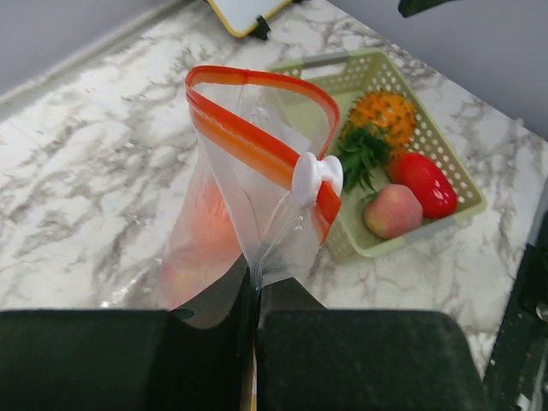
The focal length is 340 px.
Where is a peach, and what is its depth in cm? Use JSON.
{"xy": [392, 214], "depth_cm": 42.4}
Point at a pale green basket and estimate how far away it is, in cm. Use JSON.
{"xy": [347, 74], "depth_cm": 54.0}
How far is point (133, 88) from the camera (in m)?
0.507
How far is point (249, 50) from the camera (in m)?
0.587
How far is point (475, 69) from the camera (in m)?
0.659
